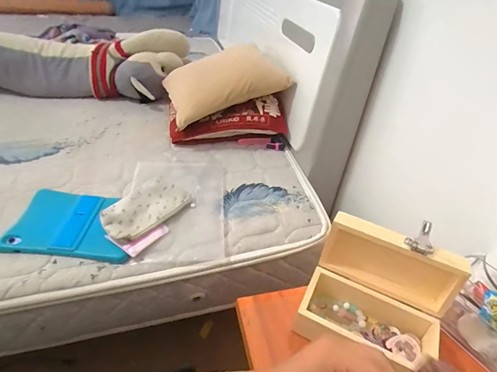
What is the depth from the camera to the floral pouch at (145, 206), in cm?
73.7
